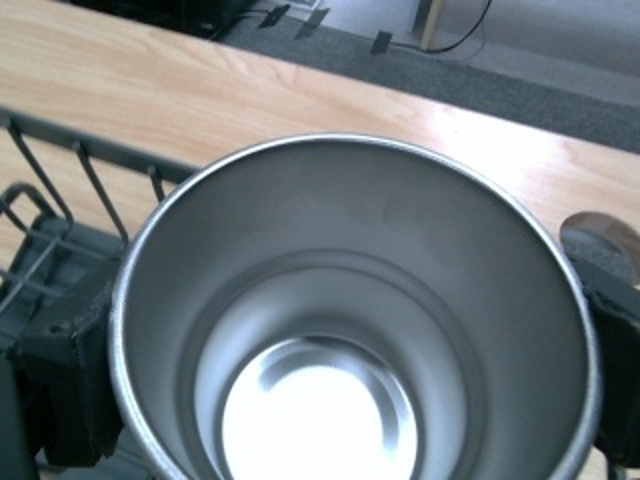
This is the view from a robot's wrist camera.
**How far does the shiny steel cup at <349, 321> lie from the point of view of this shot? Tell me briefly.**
About 116 millimetres from the camera.

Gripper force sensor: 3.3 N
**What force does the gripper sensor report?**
3.3 N

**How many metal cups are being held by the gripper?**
The gripper is holding one metal cup.

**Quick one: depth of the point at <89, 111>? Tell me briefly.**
Maybe 286 millimetres.

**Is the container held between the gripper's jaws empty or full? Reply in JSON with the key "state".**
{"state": "empty"}

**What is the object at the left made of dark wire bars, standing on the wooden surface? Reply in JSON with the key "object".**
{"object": "wire rack"}

